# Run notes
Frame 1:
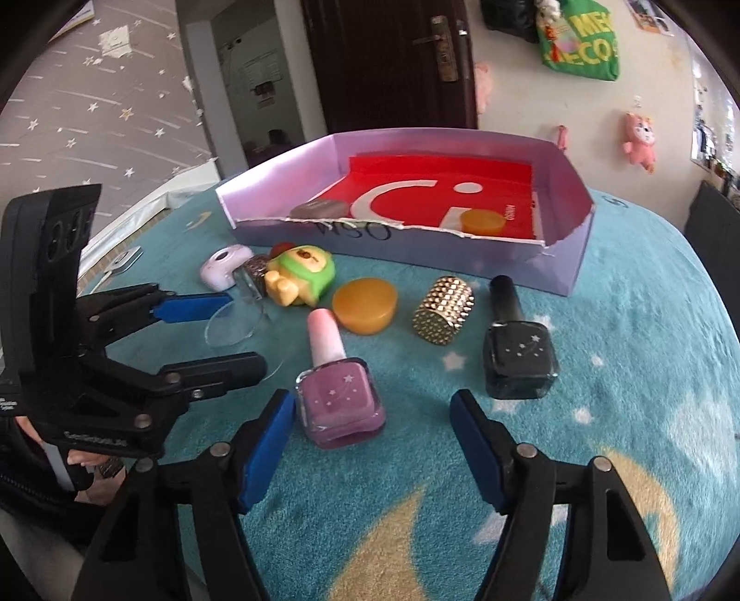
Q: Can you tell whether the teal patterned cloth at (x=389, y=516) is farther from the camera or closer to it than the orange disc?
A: closer
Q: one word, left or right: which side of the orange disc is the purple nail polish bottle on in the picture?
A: left
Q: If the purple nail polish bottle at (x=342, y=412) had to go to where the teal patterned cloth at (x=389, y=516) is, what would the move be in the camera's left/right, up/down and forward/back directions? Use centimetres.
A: 1.8 right, then 4.0 down, then 1.5 back
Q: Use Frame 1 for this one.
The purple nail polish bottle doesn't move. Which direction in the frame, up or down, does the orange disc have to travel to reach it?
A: down
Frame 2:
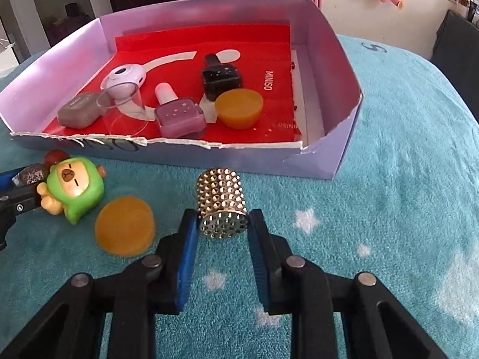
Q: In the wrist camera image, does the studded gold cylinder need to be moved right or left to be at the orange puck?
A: left
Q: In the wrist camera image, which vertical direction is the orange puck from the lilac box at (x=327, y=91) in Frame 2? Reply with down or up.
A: down
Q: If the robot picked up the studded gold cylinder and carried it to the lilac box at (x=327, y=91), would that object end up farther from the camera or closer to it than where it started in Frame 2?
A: farther
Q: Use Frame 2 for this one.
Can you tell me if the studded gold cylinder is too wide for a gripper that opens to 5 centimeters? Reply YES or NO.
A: NO.
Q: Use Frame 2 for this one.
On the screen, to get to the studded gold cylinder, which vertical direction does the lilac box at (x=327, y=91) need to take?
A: down
